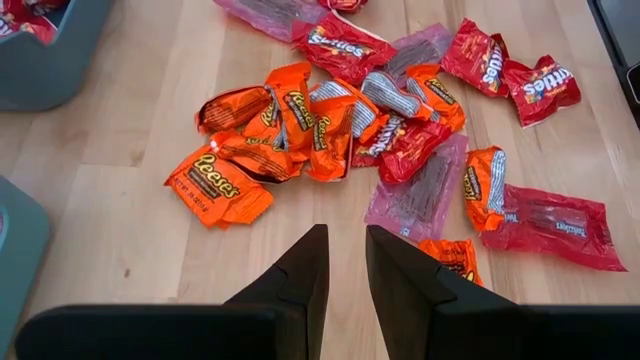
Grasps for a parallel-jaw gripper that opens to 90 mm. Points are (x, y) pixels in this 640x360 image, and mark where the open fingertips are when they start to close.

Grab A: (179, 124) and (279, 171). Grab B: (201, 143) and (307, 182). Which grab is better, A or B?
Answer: B

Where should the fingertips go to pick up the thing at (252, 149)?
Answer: [[206, 135], [306, 185]]

